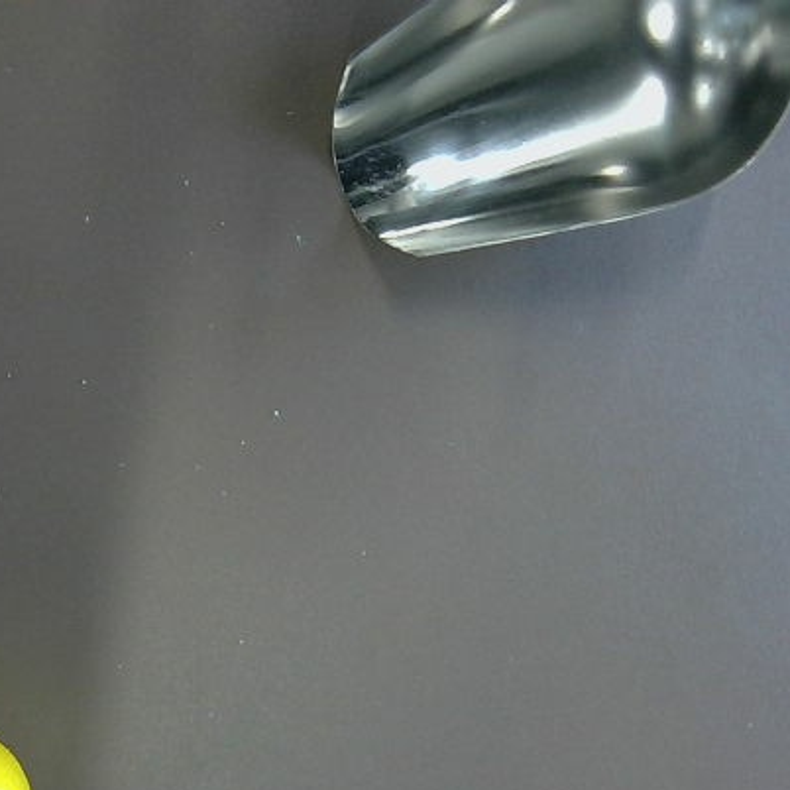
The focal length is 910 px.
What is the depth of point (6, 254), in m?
0.324
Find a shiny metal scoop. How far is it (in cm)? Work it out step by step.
Pixel: (563, 118)
Edge pixels: (333, 128), (775, 128)
Apparent size = 775 - 333 = 442 px
Real size ~ 14.0 cm
Distance = focal length * real size / apparent size = 910 * 14.0 / 442 = 28.8 cm
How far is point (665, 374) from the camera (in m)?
0.333
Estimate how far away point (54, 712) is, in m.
0.344
